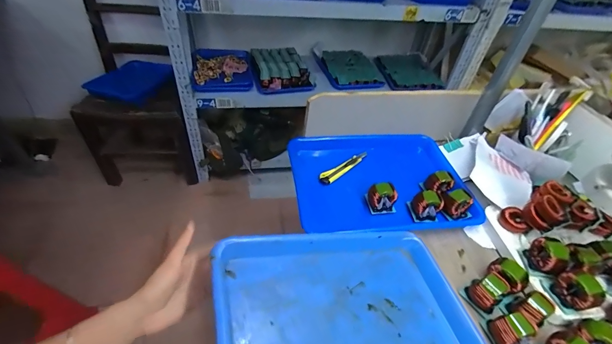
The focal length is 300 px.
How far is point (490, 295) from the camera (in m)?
0.409
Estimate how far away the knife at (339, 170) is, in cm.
61.4
